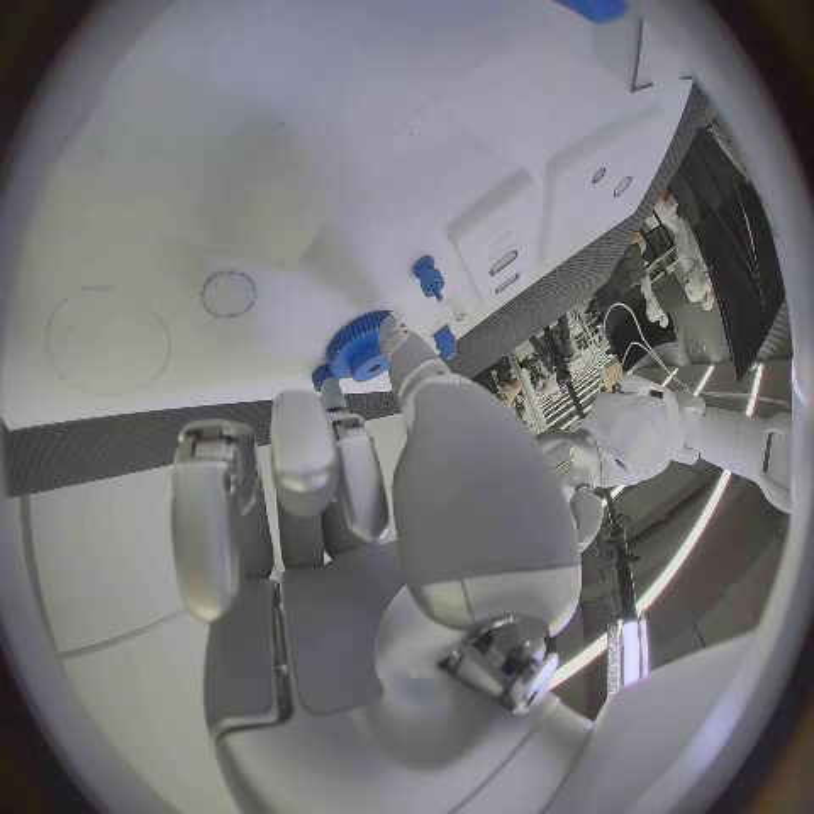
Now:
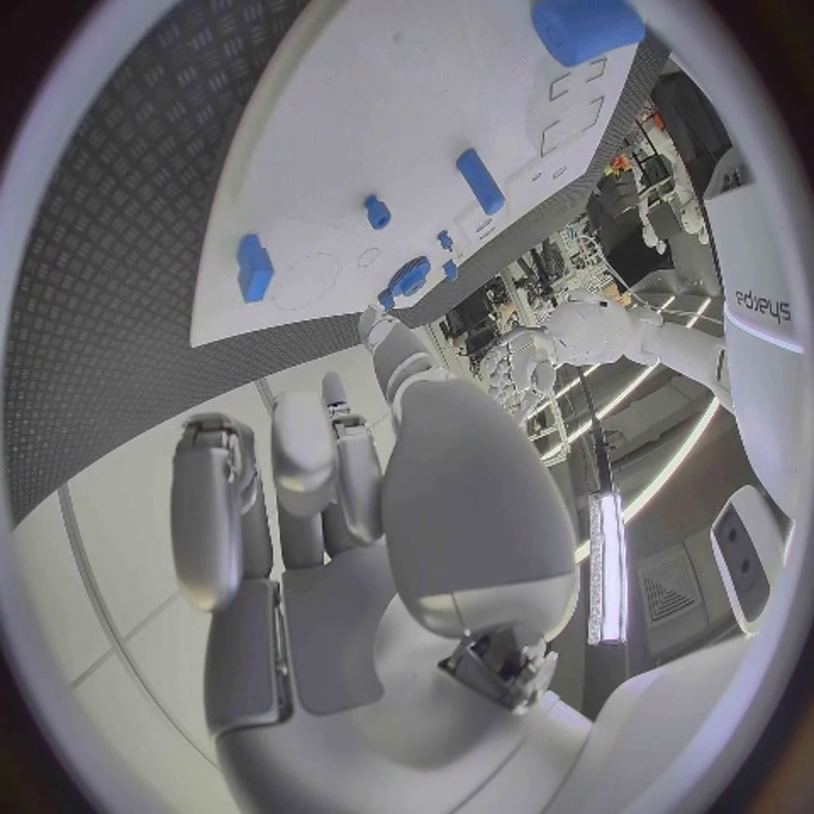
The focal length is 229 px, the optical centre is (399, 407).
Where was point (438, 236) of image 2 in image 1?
[415, 267]
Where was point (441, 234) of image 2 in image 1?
[421, 264]
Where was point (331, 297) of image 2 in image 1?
[200, 375]
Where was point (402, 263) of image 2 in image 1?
[344, 320]
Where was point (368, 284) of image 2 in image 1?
[278, 355]
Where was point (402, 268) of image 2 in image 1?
[346, 330]
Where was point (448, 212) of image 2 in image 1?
[430, 200]
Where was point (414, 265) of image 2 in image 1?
[369, 325]
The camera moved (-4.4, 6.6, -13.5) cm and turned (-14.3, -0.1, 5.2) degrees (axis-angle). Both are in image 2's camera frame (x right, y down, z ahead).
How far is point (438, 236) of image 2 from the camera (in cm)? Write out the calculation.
Same point in image 1: (415, 267)
Lens distortion: too large to triangulate
Depth by eye ≈ 23.9 cm
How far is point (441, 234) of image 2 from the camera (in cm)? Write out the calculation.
Same point in image 1: (421, 264)
Lens distortion: too large to triangulate
Depth by eye ≈ 23.5 cm
